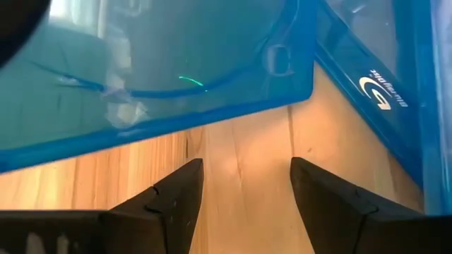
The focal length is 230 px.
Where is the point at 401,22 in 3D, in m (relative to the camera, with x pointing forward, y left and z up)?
(0.107, -0.082, 0.051)

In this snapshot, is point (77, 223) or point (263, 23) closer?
point (77, 223)

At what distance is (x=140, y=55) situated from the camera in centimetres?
14.5

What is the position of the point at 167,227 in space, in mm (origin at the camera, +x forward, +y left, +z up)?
(62, 16, -27)

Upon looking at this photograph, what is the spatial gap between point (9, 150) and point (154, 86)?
0.101m

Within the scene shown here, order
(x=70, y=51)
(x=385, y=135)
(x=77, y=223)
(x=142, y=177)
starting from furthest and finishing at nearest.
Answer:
(x=70, y=51) > (x=142, y=177) > (x=385, y=135) > (x=77, y=223)

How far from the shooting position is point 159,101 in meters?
0.135

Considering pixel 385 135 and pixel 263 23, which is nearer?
pixel 385 135

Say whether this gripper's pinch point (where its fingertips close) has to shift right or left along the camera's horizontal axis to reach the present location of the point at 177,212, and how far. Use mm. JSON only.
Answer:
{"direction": "left", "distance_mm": 25}

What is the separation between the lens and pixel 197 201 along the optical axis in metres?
0.092

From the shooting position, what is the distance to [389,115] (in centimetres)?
10.1

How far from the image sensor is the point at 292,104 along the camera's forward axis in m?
0.120

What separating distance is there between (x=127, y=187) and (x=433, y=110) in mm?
147

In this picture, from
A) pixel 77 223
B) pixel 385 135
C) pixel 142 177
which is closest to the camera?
pixel 77 223

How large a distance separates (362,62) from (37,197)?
192mm

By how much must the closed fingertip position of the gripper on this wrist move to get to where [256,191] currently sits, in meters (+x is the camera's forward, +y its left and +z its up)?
(0.004, -0.004, -0.012)

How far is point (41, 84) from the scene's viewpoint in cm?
15.1

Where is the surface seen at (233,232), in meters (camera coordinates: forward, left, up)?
(0.112, -0.003, -0.051)

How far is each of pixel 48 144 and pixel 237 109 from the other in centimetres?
11.9

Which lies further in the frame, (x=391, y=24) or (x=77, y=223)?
(x=391, y=24)

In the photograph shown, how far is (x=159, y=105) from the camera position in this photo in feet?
0.440

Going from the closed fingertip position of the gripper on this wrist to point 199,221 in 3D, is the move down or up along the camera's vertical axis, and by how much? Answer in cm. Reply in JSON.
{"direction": "down", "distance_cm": 2.8}

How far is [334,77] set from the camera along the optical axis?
0.376ft

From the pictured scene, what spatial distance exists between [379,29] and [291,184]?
8.8 centimetres

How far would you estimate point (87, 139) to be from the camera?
0.449 feet

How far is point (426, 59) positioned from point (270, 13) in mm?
78

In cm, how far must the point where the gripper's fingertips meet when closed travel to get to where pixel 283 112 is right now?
3.5
